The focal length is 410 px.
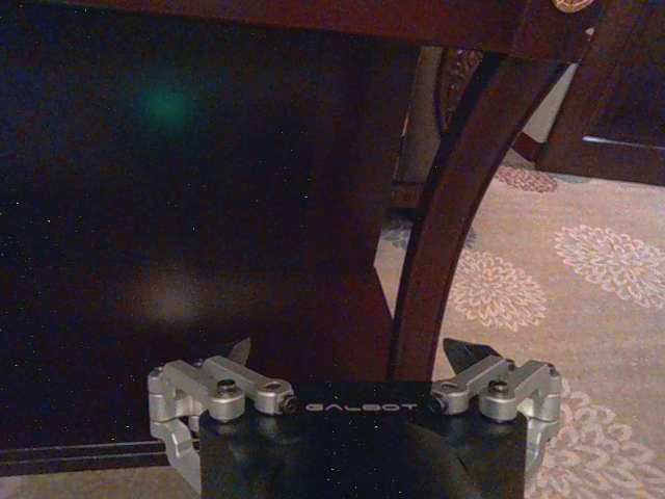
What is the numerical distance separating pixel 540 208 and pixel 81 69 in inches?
60.52

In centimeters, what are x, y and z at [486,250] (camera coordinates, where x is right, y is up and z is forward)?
(50.5, 0.8, 129.1)

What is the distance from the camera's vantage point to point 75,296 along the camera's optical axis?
2.768ft

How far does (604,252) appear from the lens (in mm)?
1363

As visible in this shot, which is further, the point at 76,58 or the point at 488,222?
the point at 488,222

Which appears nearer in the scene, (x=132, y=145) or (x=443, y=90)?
(x=132, y=145)

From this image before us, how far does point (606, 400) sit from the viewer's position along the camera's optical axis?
879 mm

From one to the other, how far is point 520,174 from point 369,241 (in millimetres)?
1189

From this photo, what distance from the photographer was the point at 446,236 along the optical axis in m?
0.538

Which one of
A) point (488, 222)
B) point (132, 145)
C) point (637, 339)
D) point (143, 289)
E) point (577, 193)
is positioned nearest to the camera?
point (132, 145)

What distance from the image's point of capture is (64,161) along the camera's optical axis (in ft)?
2.428

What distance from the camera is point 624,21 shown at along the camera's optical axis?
152.1cm

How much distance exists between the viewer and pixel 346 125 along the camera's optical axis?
0.795m

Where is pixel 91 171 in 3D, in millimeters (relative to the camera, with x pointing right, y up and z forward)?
(-443, 153, 758)

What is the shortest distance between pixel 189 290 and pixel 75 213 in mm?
271

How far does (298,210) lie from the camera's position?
882 millimetres

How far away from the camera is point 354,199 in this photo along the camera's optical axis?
0.895 metres

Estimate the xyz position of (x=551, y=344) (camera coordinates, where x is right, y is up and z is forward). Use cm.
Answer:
(55.0, -22.7, 99.5)

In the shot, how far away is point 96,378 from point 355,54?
75.1 centimetres

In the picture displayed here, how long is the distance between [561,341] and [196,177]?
0.943m

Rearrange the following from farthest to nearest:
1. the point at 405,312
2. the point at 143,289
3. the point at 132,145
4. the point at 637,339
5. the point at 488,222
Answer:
the point at 488,222
the point at 637,339
the point at 143,289
the point at 132,145
the point at 405,312

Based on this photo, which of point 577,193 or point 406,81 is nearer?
point 406,81

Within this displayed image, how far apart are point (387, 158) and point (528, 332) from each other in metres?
0.580
